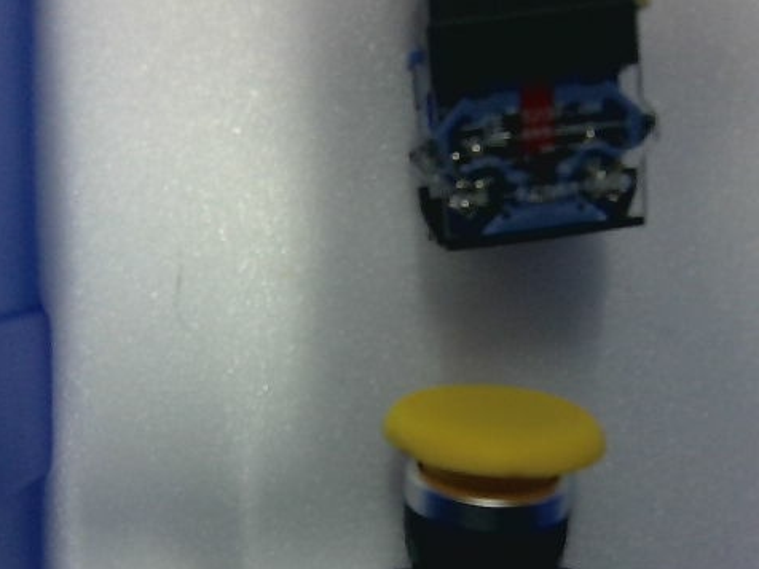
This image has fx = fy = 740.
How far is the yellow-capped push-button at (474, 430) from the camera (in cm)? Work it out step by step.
True size ≈ 4.1 cm
Opposite edges: (384, 427), (603, 435)
Apparent size = sqrt((603 - 384)^2 + (435 - 427)^2) = 219 px
Distance = focal length * true size / apparent size = 740 * 4.1 / 219 = 13.9 cm
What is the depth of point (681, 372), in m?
0.152
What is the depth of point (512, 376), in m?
0.151
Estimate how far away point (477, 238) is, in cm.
11.9
